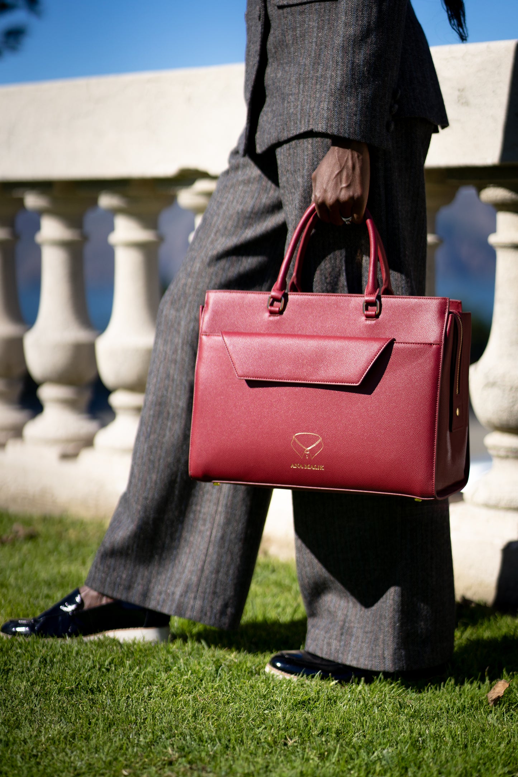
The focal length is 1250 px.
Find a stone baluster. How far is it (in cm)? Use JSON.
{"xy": [129, 311], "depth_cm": 268.8}
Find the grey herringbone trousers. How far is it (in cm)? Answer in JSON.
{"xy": [222, 524], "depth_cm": 197.0}
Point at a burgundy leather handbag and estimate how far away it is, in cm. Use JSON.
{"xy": [333, 385], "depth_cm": 172.8}
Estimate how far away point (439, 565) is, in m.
1.877
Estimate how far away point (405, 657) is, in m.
1.853
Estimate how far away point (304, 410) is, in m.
1.740
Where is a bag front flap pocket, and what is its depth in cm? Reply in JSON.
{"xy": [302, 357], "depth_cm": 173.9}
